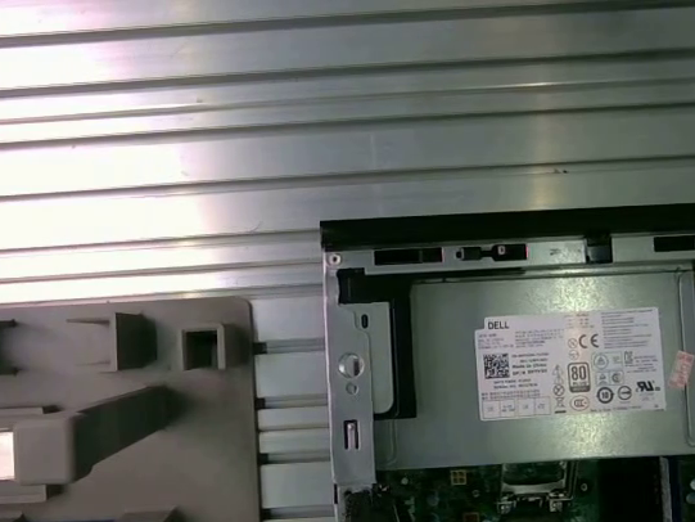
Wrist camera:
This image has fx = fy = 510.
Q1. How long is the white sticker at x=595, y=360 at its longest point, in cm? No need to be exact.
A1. Approximately 8 centimetres

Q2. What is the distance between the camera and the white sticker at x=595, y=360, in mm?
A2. Approximately 209 millimetres

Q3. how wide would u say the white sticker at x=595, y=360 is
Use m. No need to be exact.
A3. Approximately 0.04 metres

